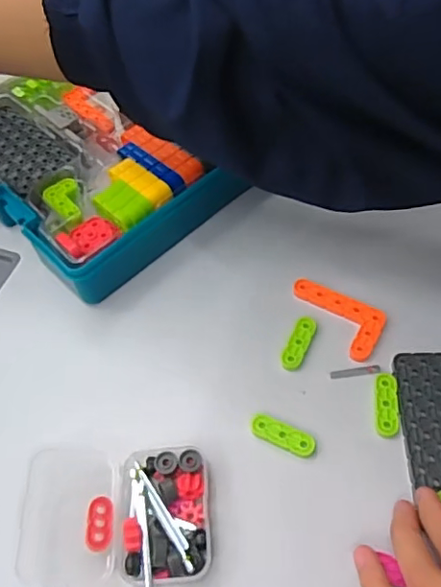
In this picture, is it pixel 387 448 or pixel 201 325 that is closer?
pixel 387 448

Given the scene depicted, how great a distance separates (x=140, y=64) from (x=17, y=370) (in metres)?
0.207

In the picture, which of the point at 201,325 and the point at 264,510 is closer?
the point at 264,510

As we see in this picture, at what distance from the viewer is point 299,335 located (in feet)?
1.167

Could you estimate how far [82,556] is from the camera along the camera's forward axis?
29.1cm

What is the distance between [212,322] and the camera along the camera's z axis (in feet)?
1.223

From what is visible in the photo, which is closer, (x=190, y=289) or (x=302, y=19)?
(x=302, y=19)

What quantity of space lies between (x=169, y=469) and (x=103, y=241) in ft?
0.497

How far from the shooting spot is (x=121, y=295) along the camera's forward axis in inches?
15.26

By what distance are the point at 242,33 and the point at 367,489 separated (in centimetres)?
24.3

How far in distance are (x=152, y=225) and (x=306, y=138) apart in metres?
0.126

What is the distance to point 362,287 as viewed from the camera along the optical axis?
376mm

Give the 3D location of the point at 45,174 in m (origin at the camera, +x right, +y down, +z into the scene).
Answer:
(-0.127, -0.087, 0.413)

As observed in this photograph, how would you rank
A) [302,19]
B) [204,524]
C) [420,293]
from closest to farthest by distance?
[302,19] → [204,524] → [420,293]

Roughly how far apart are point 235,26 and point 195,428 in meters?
0.216

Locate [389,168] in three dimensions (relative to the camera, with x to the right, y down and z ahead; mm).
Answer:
(94, -70, 309)

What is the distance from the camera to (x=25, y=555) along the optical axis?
0.276 metres

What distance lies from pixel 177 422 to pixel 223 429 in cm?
2.7

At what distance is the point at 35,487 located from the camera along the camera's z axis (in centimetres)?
29.0

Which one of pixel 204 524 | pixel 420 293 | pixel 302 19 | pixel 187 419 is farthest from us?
pixel 420 293

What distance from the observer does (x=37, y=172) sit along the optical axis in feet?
1.363

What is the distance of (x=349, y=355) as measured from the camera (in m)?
0.348

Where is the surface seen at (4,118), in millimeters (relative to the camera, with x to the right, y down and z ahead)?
(-173, -141, 453)
